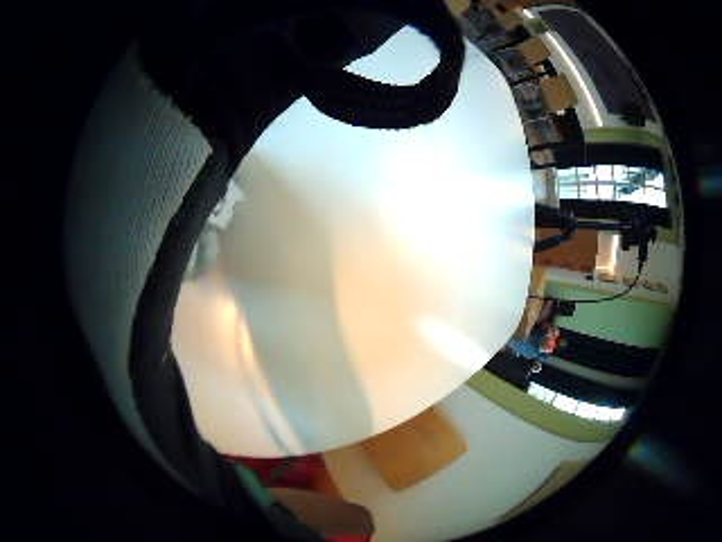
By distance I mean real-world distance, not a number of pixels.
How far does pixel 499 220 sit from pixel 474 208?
7.3 centimetres

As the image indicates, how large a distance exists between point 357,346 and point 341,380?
4.2 cm

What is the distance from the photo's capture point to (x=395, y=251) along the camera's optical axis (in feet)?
0.46

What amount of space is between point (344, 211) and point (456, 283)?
14.8cm

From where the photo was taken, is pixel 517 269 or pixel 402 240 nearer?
pixel 402 240

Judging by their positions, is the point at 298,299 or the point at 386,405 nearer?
the point at 298,299

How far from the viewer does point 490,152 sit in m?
0.18

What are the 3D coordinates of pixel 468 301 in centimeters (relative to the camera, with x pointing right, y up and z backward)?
(13.1, -5.3, -19.7)

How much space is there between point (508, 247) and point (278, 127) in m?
0.34

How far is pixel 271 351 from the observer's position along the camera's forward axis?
4.47 inches

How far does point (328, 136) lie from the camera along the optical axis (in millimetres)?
103

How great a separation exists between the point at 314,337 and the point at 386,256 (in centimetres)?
8.8

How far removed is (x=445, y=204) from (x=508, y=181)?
181mm

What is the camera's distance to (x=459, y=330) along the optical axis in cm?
20.0

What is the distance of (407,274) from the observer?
15.0cm

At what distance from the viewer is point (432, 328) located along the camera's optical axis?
0.576 ft

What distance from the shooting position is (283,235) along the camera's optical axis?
0.10 meters

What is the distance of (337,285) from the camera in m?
0.12

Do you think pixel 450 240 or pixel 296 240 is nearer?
pixel 296 240

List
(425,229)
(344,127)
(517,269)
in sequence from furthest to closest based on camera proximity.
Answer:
(517,269) > (425,229) > (344,127)

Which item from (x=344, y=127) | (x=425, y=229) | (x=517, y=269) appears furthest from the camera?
(x=517, y=269)

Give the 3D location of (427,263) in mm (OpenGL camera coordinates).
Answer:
(58, -2, -157)

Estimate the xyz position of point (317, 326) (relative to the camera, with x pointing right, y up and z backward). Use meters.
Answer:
(-0.039, -0.051, -0.125)
